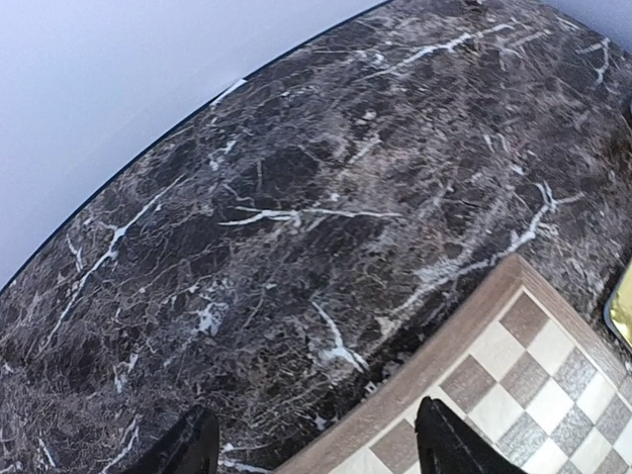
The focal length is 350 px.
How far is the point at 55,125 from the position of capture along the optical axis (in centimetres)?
31.6

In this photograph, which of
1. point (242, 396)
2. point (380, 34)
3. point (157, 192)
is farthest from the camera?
point (380, 34)

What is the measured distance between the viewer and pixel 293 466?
19.7 centimetres

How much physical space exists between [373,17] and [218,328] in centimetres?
47.1

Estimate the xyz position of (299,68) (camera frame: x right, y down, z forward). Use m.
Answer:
(-0.020, -0.219, 0.414)

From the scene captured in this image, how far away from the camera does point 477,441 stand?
0.06 meters

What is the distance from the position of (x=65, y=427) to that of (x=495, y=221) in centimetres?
47.7

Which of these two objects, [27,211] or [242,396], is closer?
[242,396]

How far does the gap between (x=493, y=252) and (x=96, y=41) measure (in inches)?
17.93

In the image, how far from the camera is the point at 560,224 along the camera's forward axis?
0.27m

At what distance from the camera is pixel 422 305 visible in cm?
26.3

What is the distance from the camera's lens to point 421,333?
0.25 meters

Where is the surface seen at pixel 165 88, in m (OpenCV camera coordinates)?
(-0.191, -0.190, 0.386)

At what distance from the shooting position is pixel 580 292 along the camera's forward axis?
236 millimetres

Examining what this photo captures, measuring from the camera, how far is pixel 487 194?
0.960 ft

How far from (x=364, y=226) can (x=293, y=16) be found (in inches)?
13.22

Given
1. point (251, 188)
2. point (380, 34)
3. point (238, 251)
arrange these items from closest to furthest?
point (238, 251), point (251, 188), point (380, 34)

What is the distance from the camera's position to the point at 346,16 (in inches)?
18.60

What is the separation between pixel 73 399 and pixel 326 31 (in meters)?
0.58

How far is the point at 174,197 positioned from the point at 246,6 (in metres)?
0.26

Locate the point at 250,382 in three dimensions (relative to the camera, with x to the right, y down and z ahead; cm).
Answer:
(-5.3, 11.7, 26.0)

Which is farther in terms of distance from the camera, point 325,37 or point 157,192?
point 325,37

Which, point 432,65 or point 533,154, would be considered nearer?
point 533,154
